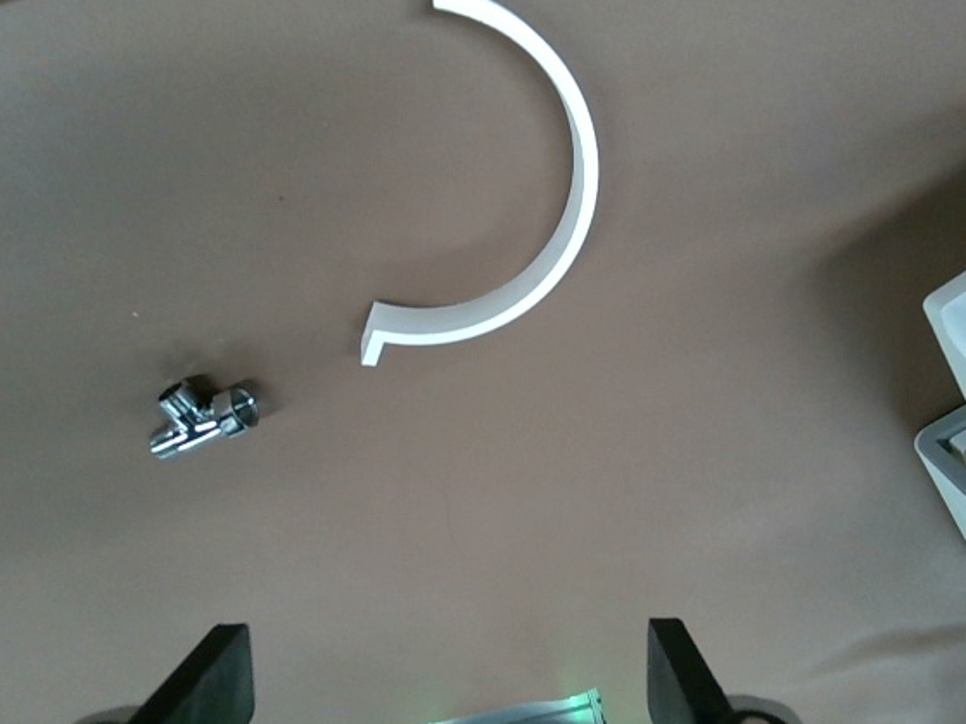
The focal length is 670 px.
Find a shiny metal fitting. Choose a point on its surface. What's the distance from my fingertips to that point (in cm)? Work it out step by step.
Where the fingertips would meet: pixel (454, 635), depth: about 16.4 cm
Shiny metal fitting: pixel (201, 417), depth: about 35.7 cm
Forward = object depth - fingertip depth = 35.7 - 16.4 = 19.3 cm
Right of the fingertips: about -14.7 cm
Down from the fingertips: about -4.4 cm
Total distance = sqrt(forward^2 + right^2 + down^2) = sqrt(19.3^2 + (-14.7)^2 + (-4.4)^2) = 24.7 cm
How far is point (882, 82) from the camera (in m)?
0.31
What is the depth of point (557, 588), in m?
0.49
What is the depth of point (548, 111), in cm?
30.2
